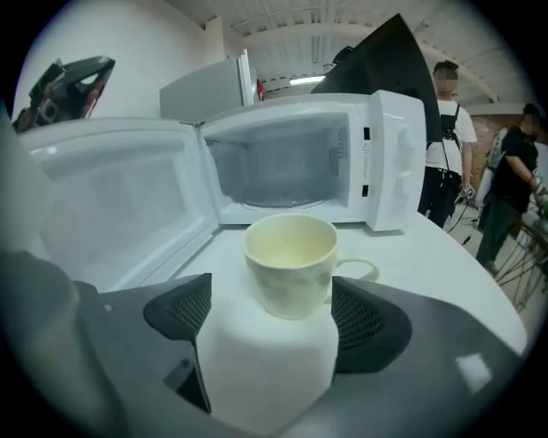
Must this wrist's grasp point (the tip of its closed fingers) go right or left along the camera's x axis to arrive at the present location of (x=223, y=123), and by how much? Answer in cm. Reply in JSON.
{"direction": "left", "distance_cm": 9.3}

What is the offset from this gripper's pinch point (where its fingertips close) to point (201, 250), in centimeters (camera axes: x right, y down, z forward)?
(-14.3, 1.9, 13.6)

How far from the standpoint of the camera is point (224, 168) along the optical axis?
32.1 centimetres

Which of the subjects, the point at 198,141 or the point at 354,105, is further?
the point at 198,141

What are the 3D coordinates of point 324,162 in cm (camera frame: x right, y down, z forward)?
(16.6, -17.8, 39.8)

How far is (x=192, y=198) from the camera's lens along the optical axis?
0.234 meters

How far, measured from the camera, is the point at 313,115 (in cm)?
19.0

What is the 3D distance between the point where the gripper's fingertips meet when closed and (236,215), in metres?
0.212

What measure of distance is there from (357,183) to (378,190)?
3.9cm

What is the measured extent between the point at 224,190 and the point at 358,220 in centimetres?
32.3

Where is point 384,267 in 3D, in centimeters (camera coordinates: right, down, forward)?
(16.2, 7.6, 14.8)

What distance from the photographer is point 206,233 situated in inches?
10.19

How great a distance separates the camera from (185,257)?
0.662 feet

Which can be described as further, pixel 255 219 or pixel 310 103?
pixel 255 219

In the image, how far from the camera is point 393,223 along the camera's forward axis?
19.9cm

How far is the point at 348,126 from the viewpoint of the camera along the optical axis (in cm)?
18.4

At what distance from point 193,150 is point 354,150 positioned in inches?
12.00

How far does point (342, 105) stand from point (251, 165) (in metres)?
0.370

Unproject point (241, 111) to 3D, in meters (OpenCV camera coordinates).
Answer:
(-0.060, -0.193, 0.199)

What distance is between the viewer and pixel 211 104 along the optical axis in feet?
1.560

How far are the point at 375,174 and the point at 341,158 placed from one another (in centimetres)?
8.5

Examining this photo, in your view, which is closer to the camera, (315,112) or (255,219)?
(315,112)

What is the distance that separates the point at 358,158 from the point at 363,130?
52 millimetres

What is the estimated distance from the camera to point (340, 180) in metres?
0.272

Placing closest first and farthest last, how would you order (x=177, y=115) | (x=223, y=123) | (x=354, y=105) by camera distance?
(x=354, y=105)
(x=223, y=123)
(x=177, y=115)

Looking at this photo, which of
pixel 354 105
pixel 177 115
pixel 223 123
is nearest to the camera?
pixel 354 105
